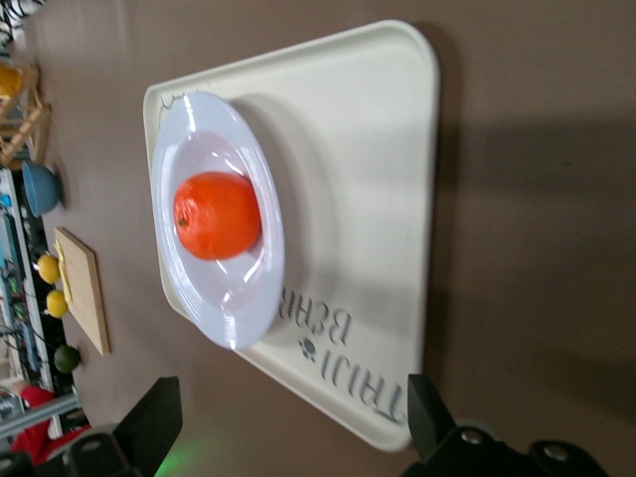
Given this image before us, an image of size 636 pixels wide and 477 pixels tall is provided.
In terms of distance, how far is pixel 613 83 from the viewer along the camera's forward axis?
5.86 inches

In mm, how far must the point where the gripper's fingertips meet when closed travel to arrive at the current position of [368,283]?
107

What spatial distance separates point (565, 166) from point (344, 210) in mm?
133

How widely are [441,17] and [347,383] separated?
0.243 metres

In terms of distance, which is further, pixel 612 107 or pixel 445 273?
pixel 445 273

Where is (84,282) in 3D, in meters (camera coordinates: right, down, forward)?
(-0.523, 0.095, 0.848)

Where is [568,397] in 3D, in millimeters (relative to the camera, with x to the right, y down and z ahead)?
(117, 74, 180)

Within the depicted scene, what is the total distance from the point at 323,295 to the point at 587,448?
17.7 cm

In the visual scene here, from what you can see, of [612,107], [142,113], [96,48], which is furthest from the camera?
[96,48]

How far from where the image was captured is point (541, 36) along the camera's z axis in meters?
0.163

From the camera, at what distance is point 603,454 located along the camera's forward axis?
0.173m

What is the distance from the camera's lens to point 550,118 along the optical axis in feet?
0.546

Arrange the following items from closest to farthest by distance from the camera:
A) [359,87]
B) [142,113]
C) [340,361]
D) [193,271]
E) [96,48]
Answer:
[359,87], [340,361], [193,271], [142,113], [96,48]

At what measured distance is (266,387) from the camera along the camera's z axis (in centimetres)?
38.3

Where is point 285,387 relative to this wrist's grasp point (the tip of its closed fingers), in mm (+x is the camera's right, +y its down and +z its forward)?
(-22, 77, 194)

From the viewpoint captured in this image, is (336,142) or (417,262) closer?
(417,262)

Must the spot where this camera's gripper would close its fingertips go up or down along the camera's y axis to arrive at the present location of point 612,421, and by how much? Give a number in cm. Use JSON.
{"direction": "down", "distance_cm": 2.1}

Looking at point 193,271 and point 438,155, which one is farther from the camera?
point 193,271

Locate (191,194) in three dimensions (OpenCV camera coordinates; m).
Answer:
(-0.098, -0.035, 0.293)

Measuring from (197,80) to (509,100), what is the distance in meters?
0.290

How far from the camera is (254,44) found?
306 millimetres

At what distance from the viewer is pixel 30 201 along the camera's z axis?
0.969 meters

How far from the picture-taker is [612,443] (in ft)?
0.559

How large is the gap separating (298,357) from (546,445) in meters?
0.248

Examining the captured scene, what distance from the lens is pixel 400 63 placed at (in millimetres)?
212

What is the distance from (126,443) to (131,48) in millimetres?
522

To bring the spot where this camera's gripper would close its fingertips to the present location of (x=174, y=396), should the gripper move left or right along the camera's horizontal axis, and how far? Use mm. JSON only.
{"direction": "left", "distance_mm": 44}
